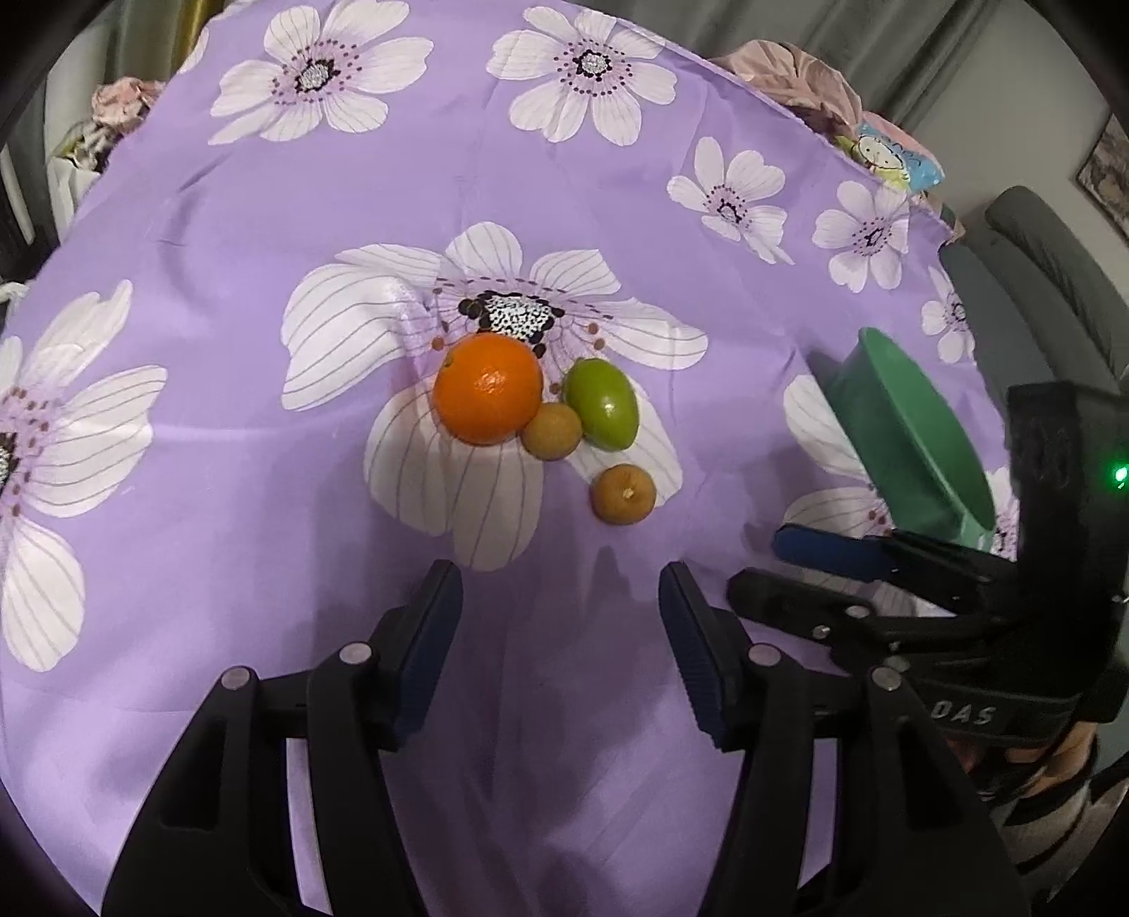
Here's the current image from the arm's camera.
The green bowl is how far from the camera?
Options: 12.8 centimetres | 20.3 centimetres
20.3 centimetres
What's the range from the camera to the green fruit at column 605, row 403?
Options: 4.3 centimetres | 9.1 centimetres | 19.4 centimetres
19.4 centimetres
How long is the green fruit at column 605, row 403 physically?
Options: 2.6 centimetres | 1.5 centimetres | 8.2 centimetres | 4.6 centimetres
4.6 centimetres
